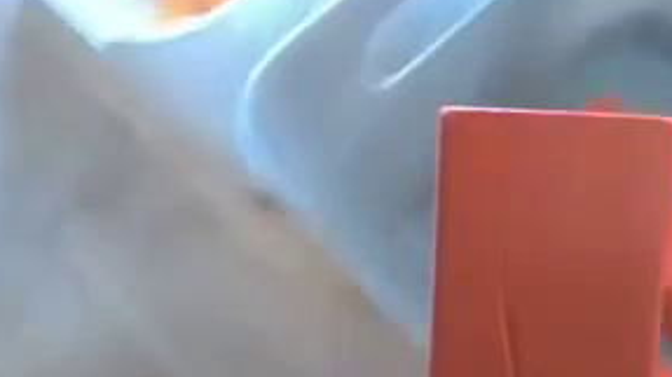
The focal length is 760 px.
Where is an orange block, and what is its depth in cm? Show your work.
Pixel: (558, 188)
Endpoints: (431, 335), (655, 346)
Span in the image = √((655 − 431)² + (346 − 335)²) = 224 px
Physical span ≈ 2.8 cm
Distance from the camera = focal length × physical span / span in the image = 760 × 2.8 / 224 = 9.5 cm
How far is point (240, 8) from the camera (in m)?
0.169
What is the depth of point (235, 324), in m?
0.234
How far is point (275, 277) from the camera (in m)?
0.239
